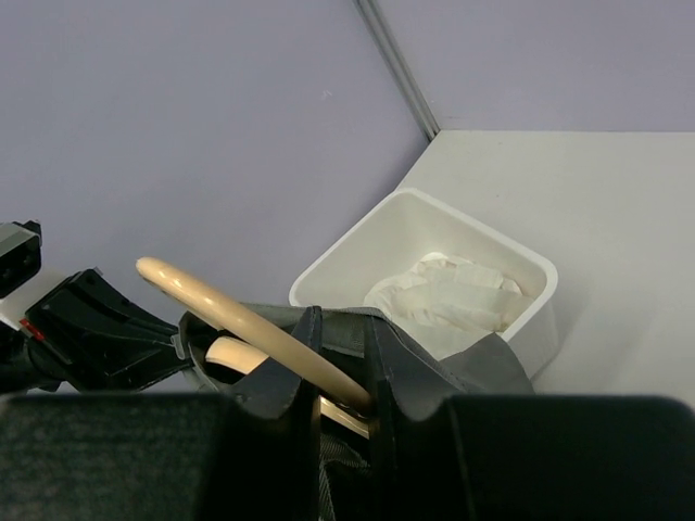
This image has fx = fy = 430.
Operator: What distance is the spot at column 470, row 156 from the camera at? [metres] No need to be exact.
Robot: 0.95 m from the camera.
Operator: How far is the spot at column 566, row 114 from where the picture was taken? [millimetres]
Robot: The depth is 807 mm.
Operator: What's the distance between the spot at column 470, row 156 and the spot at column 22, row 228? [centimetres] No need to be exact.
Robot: Just about 84 cm.
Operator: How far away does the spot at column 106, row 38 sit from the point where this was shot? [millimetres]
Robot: About 610 mm from the camera.
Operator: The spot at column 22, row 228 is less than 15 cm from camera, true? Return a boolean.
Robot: False
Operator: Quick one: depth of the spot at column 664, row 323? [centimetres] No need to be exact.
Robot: It's about 54 cm away.
